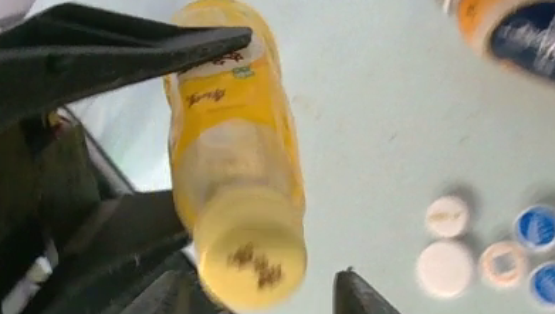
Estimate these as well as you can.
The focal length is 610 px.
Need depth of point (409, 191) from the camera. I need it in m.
0.452 meters.

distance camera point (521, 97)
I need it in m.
0.431 meters.

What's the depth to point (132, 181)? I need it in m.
0.593 meters.

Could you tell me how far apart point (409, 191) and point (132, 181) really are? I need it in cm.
27.7 centimeters.

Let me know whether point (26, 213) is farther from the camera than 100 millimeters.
Yes.

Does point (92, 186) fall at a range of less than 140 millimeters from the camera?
No.

